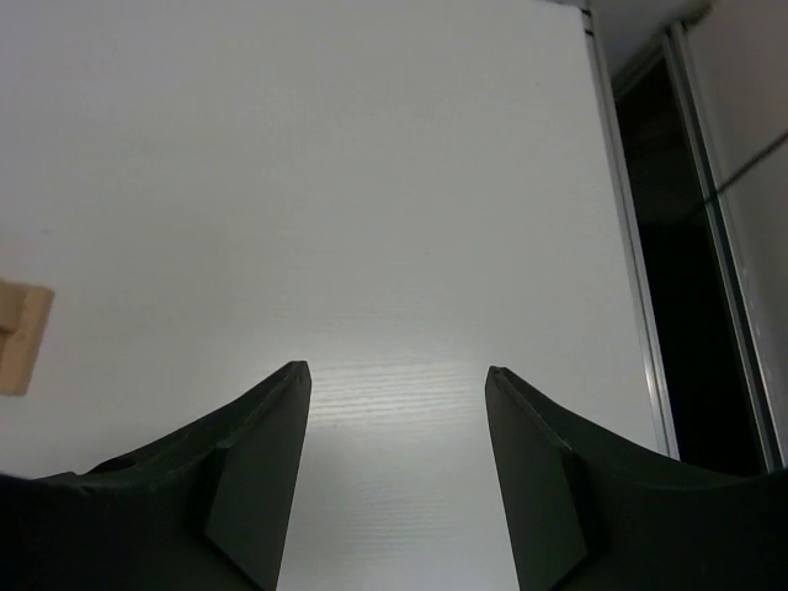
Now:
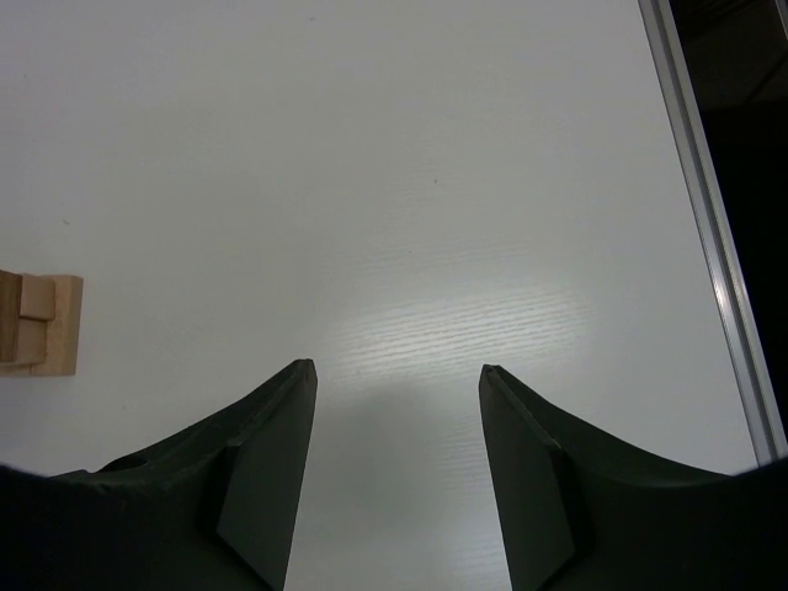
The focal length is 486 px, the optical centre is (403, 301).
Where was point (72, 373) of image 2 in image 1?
[23, 393]
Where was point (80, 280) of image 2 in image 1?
[52, 294]
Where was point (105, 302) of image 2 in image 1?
[76, 320]
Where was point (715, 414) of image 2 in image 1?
hidden
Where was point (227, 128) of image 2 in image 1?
[233, 166]
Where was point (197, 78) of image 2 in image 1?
[210, 113]
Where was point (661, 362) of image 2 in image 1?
hidden
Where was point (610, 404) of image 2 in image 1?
hidden
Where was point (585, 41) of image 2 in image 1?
[559, 151]
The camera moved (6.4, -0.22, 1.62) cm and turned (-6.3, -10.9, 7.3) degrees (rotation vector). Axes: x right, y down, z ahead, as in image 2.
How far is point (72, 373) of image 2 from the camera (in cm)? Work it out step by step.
Same point in image 1: (23, 393)
Lens distortion: small
With the camera's turn undone = (23, 393) rotated by (6.3, 10.9, -7.3) degrees = (168, 367)
Parallax in x = 168 - 72 = 96 px
Pixels from centre = 168 - 403 = -235 px
Depth = (focal length * move right - pixels from centre * move ahead) / parallax = (486 * 6.4 - (-235) * 1.62) / 96 = (3110.4 - (-380.7)) / 96 = 3491.1 / 96 = 36.4 cm
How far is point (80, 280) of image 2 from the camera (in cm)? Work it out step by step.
Same point in image 1: (52, 294)
Lens distortion: small
With the camera's turn undone = (52, 294) rotated by (6.3, 10.9, -7.3) degrees = (175, 279)
Parallax in x = 175 - 80 = 95 px
Pixels from centre = 175 - 403 = -228 px
Depth = (focal length * move right - pixels from centre * move ahead) / parallax = (486 * 6.4 - (-228) * 1.62) / 95 = (3110.4 - (-369.36)) / 95 = 3479.76 / 95 = 36.6 cm
